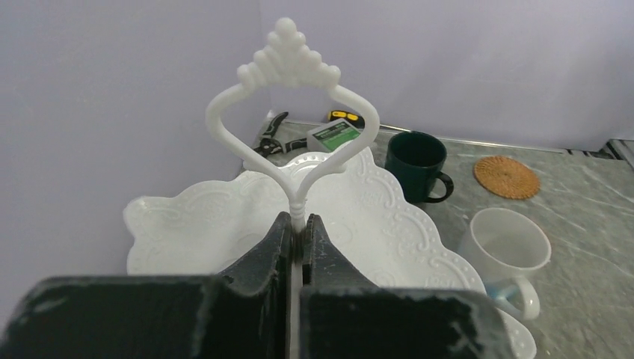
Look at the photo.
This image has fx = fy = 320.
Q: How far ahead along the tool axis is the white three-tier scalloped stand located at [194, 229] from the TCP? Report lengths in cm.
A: 0.9
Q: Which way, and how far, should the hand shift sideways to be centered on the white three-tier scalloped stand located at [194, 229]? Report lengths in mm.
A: left 60
